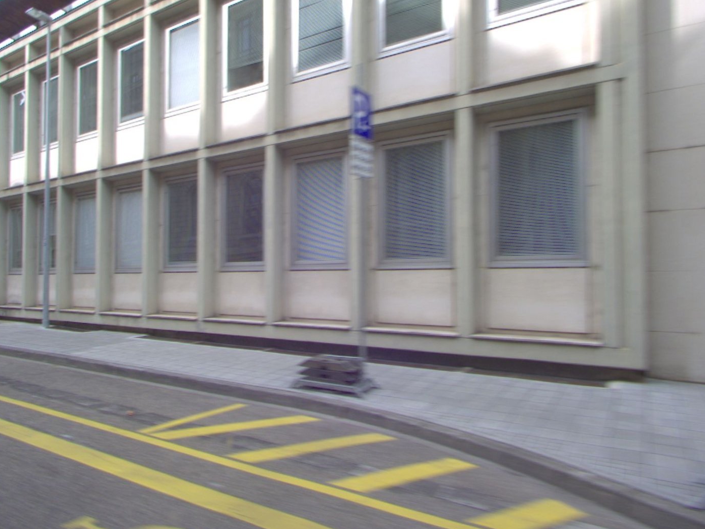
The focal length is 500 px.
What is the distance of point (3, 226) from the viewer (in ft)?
51.4

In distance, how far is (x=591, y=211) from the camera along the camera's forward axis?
24.7ft

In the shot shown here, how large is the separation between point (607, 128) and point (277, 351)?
21.2ft

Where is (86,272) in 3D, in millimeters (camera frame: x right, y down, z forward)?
(-7566, 217, 13499)

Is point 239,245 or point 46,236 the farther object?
point 46,236

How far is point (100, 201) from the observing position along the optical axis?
12764mm

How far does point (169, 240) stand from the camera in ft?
39.3

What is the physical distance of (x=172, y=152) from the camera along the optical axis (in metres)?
11.9

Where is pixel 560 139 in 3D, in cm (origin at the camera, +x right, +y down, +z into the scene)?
(327, -190, 826)

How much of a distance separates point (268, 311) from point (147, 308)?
378cm

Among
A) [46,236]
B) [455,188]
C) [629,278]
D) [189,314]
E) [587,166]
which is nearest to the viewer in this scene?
[629,278]

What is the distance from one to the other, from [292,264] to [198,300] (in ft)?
8.56

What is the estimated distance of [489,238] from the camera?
26.9ft

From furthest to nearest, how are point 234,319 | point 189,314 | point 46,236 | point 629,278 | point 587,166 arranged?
point 46,236 → point 189,314 → point 234,319 → point 587,166 → point 629,278

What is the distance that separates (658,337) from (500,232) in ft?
8.23

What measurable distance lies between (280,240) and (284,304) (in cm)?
126

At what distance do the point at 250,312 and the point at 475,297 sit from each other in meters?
4.79

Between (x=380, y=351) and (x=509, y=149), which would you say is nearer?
(x=380, y=351)

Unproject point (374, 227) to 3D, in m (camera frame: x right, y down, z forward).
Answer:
(0.39, -0.65, 9.21)

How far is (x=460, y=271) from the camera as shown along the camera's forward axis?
26.4ft

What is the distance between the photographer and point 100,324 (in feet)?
42.3

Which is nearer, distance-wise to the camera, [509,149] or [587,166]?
[587,166]

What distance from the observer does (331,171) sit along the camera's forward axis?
9681mm
